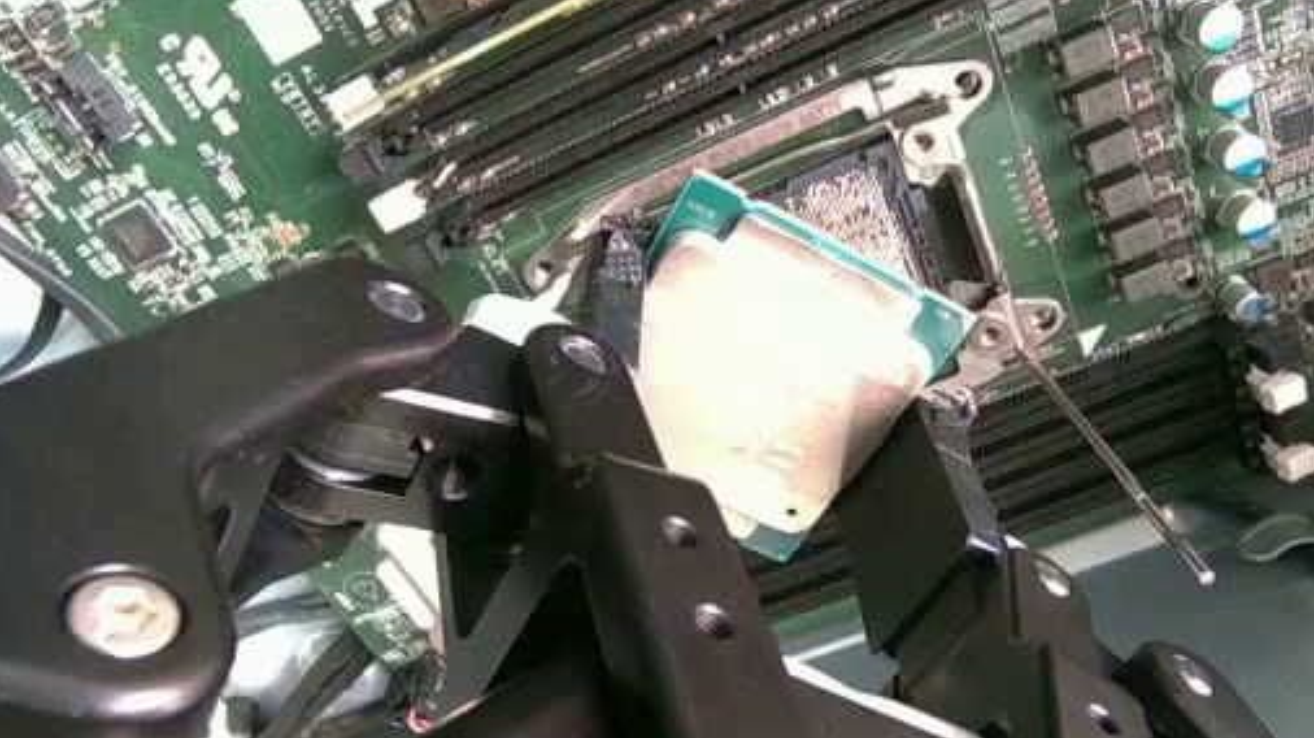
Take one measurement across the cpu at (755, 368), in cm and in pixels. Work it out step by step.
Actual span: about 4.0 cm
Opposite edges: (642, 303), (880, 441)
Span in the image = sqrt((880 - 642)^2 + (441 - 303)^2) = 275 px
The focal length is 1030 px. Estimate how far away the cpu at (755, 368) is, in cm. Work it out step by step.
Distance = focal length * actual span / span in the image = 1030 * 4.0 / 275 = 15.0 cm
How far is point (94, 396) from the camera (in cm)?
7.7
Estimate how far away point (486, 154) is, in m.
0.20
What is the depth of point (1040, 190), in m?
0.21
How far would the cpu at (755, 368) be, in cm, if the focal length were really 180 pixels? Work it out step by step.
Distance = focal length * actual span / span in the image = 180 * 4.0 / 275 = 2.6 cm
